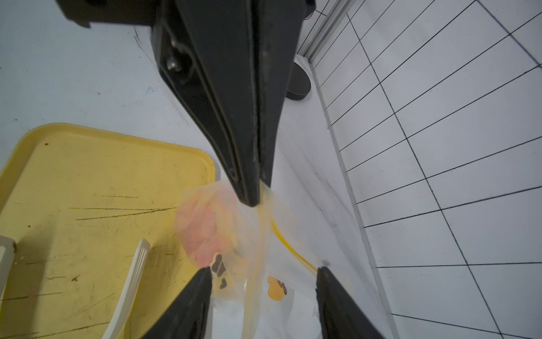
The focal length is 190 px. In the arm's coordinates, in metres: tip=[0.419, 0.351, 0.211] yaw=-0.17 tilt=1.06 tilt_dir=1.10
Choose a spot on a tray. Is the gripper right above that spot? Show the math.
Tray: pixel (74, 164)
Going straight down, the gripper lands at: (194, 281)
Error right in the picture ≈ -0.165 m
Error up in the picture ≈ 0.116 m
Picture right, in the arm's axes = (cos(yaw), sin(yaw)) = (cos(-0.17), sin(-0.17)) = (0.986, -0.169)
Picture up, in the arm's axes = (-sin(yaw), cos(yaw)) = (0.169, 0.986)
Move = error right × picture right + error up × picture up = -0.165 × (0.986, -0.169) + 0.116 × (0.169, 0.986) = (-0.143, 0.142) m
Goal = tip + move = (0.419, 0.351) + (-0.143, 0.142) = (0.276, 0.493) m
Distance to move = √((-0.143)² + 0.142²) = 0.202 m
Lined up (within 0.02 m)? 0.202 ≥ 0.02, so no
